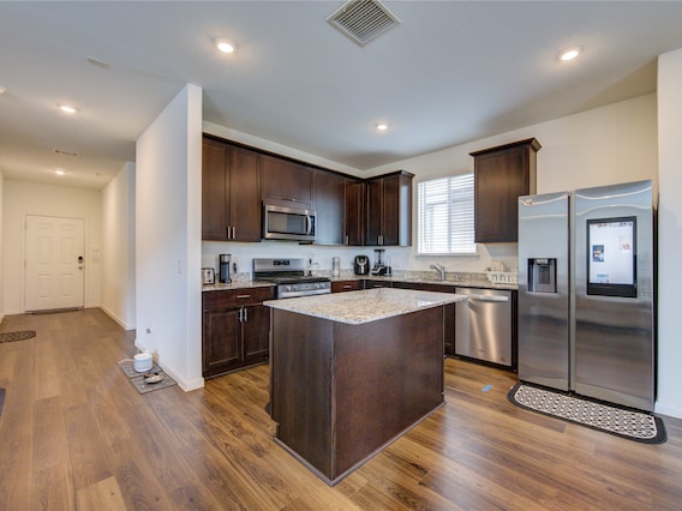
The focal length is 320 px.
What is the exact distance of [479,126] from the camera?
3743 mm

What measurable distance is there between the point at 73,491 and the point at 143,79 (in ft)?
10.1

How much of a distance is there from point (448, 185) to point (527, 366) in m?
2.62

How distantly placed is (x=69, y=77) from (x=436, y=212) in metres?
4.32

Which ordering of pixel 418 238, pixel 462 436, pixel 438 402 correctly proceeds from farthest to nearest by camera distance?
1. pixel 418 238
2. pixel 438 402
3. pixel 462 436

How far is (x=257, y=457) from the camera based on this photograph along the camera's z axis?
198 cm

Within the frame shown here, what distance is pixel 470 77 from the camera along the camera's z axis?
2.72 meters

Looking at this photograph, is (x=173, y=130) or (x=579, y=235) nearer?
(x=579, y=235)

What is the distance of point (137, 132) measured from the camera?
417cm

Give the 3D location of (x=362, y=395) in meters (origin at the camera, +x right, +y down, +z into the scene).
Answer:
(0.13, 0.85, 1.91)

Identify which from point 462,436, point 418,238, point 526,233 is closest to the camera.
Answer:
point 462,436

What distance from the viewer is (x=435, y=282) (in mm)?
3917

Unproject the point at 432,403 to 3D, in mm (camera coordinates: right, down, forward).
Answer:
(746, 1193, 2507)

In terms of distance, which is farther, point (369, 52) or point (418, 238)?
point (418, 238)

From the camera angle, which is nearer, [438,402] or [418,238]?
[438,402]

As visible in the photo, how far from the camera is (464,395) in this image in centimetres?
280

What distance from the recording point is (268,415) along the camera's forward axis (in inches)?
97.9

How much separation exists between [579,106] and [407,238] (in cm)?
258

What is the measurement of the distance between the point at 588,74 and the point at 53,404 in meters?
5.32

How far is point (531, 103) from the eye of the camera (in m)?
3.16

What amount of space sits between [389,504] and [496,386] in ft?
6.14

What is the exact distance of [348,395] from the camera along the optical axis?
1828 mm

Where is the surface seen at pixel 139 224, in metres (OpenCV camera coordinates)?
(-2.62, -0.40, 4.29)
